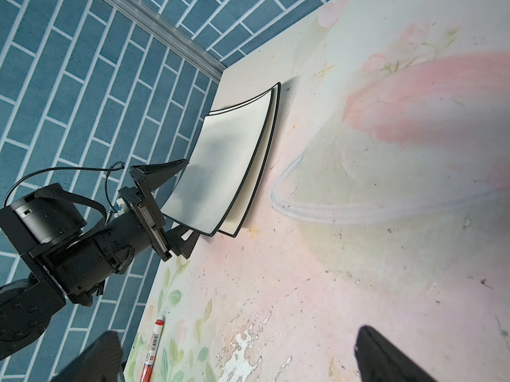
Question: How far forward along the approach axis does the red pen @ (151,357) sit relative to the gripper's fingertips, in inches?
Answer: 8.5

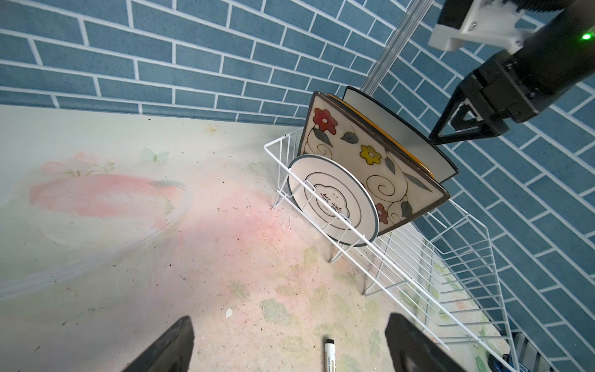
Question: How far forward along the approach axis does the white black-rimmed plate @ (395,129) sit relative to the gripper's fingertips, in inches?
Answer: 11.1

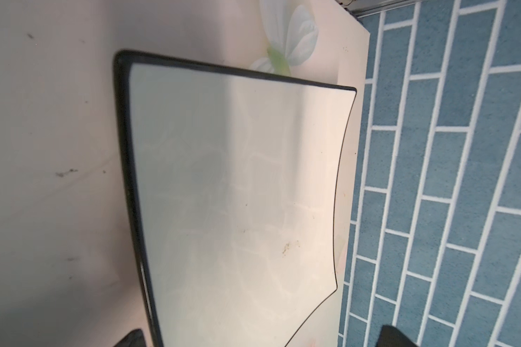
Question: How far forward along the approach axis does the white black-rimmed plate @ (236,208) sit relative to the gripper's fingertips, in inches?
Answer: 2.9

